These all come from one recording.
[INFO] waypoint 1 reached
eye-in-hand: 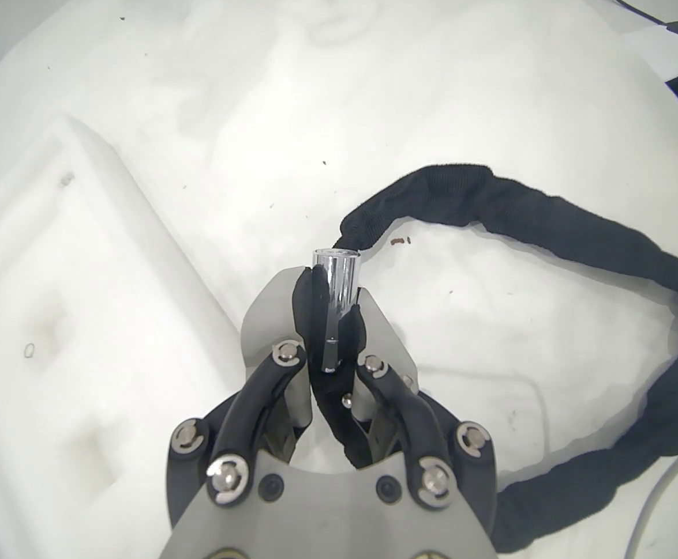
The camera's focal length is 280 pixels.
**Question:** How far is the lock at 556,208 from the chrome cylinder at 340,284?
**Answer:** The distance is about 0.120 metres.

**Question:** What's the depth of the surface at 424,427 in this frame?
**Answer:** Somewhere near 0.070 metres.

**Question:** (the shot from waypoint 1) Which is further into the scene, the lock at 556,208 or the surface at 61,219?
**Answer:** The farther one is the surface at 61,219.

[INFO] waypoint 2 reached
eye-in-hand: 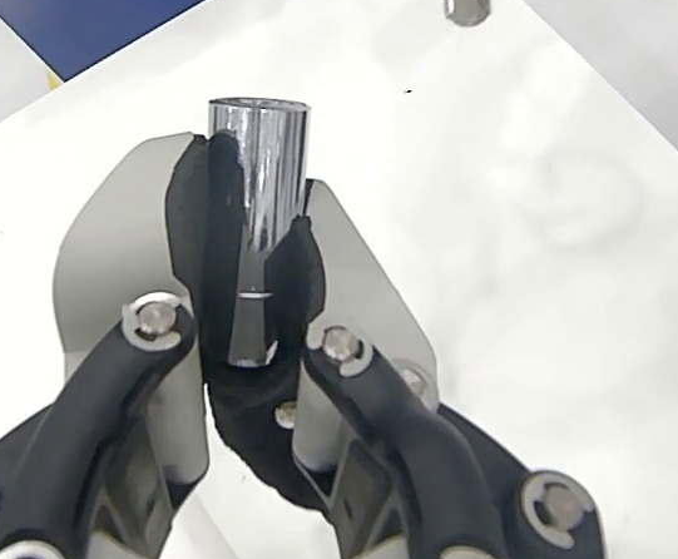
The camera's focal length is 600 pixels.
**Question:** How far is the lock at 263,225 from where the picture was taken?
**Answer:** Approximately 0.108 metres.

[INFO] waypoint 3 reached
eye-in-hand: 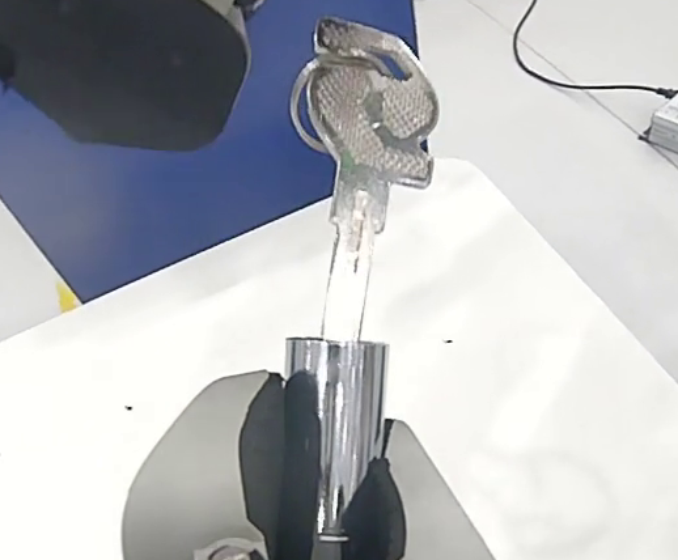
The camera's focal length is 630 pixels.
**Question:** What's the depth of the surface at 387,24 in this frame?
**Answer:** 0.607 metres, roughly.

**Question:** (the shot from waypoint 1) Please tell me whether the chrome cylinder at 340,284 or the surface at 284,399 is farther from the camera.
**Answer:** The chrome cylinder at 340,284 is further.

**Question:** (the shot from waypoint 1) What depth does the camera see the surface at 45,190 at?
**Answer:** Estimated at 0.199 metres.

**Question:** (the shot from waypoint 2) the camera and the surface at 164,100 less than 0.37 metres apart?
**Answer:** no

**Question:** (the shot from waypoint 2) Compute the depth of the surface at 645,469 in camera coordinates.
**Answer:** Approximately 0.346 metres.

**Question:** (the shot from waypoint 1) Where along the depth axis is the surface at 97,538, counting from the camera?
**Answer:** Roughly 0.128 metres from the viewpoint.

